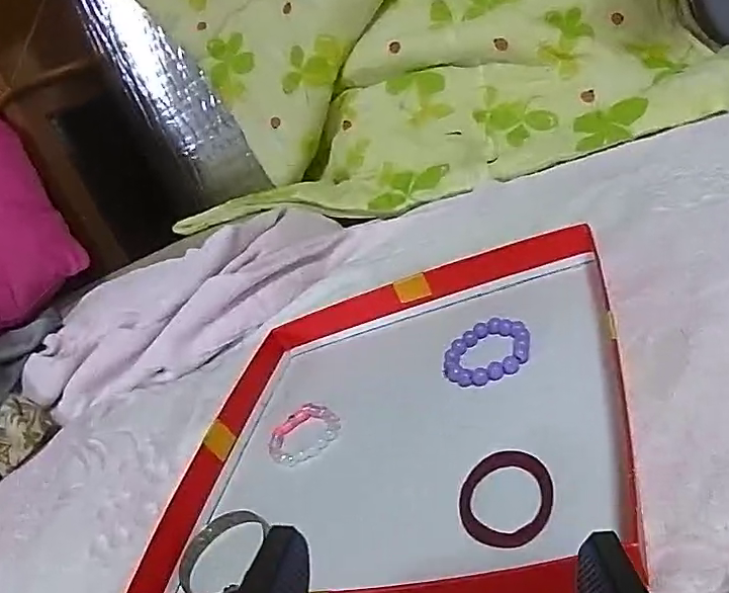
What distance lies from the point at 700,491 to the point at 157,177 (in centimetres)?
117.6

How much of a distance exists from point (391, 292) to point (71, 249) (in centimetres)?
63.3

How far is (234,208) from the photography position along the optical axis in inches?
34.12

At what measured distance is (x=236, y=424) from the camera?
0.43m

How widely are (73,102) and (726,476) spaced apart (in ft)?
3.91

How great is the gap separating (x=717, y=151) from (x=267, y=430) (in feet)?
1.54

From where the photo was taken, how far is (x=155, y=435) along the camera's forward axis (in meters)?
0.52

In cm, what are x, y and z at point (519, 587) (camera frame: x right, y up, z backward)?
(5.6, -10.7, -20.7)

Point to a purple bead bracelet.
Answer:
[486, 353]

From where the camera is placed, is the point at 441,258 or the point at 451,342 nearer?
the point at 451,342

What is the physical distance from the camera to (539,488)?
0.864ft

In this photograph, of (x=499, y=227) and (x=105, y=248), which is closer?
(x=499, y=227)

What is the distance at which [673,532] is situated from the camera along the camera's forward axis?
8.38 inches

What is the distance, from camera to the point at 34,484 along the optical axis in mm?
591

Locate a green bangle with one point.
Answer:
[216, 551]

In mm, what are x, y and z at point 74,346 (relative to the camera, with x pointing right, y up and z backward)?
(-390, -56, -768)

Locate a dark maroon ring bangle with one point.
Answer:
[507, 497]

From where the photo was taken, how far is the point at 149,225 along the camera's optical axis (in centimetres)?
116.9

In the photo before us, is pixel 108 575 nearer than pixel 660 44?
Yes

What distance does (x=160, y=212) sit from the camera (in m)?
1.21

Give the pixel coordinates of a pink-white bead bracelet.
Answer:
(302,434)
